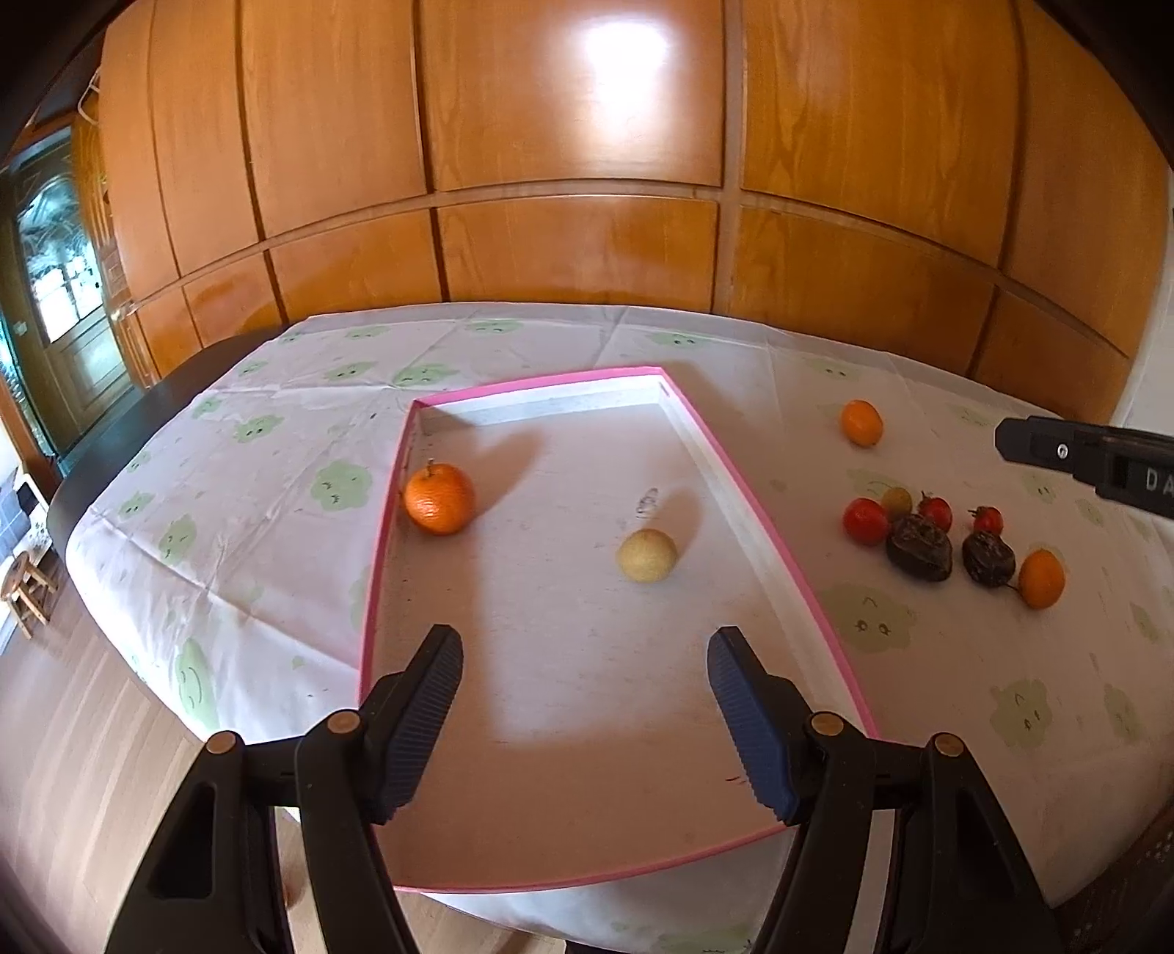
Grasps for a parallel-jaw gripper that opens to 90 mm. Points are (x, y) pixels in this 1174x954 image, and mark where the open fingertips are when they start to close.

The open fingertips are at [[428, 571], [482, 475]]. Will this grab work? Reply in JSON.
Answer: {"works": true}

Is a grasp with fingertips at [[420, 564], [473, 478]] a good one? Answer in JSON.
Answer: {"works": true}

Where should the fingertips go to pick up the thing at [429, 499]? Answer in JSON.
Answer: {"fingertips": [[427, 572], [467, 470]]}

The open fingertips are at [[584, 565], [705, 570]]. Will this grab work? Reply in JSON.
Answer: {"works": true}

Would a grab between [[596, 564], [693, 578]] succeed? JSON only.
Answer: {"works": true}

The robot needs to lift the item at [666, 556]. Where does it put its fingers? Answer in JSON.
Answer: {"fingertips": [[599, 580], [689, 556]]}

